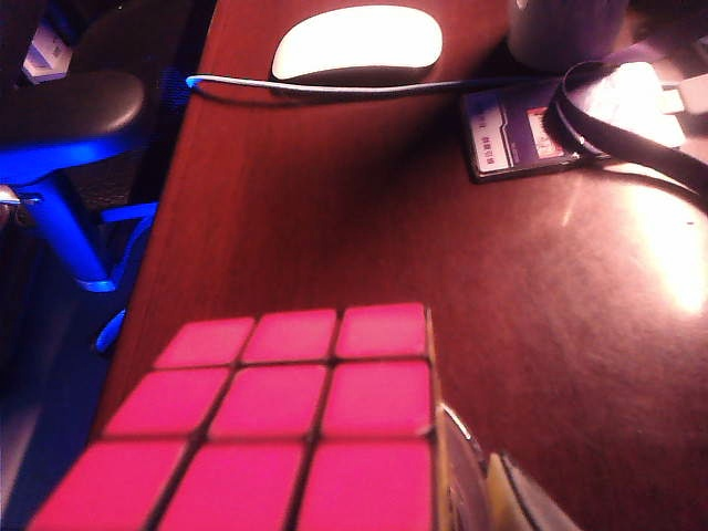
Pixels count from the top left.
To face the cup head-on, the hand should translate 11.3 centimetres right and 4.3 centimetres up.
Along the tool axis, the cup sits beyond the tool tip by 25.2 centimetres.
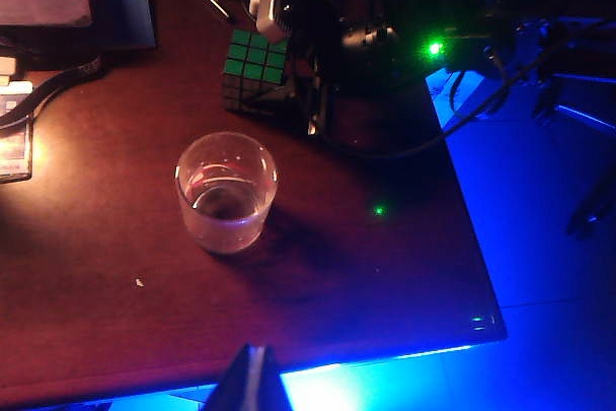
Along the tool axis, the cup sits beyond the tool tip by 30.8 centimetres.
